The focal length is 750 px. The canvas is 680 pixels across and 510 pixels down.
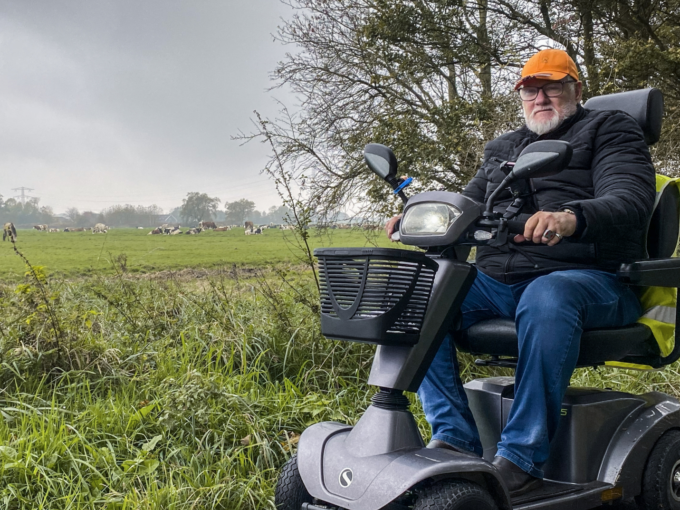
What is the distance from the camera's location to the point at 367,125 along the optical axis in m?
14.0

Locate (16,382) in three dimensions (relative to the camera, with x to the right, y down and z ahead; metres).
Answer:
(-1.64, 0.65, 3.64)

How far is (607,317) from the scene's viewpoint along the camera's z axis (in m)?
2.71

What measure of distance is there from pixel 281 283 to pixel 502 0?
35.7 ft

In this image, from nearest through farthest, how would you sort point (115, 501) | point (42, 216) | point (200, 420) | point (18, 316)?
point (115, 501) → point (200, 420) → point (18, 316) → point (42, 216)

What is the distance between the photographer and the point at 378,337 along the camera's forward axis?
2236mm

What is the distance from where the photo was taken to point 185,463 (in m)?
3.01

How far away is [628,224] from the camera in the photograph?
2.66 m

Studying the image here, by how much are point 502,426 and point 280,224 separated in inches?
97.9

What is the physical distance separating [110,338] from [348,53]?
11.0 m

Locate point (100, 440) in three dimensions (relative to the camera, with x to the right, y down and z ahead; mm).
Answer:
(-1024, 794, 3095)

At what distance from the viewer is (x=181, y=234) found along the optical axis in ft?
38.4

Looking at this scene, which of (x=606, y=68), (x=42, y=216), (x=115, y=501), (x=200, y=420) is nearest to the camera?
(x=115, y=501)

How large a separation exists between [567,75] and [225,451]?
6.72ft

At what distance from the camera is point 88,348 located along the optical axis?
394 centimetres

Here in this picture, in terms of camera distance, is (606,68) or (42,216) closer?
(42,216)

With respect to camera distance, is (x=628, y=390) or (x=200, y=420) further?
(x=628, y=390)

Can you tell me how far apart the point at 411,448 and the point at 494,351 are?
1.83 ft

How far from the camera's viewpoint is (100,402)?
339cm

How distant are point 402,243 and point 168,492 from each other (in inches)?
46.8

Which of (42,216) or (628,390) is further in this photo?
(42,216)

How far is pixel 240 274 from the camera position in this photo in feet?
19.8

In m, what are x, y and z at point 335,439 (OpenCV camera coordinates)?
(-0.02, 0.59, 2.40)
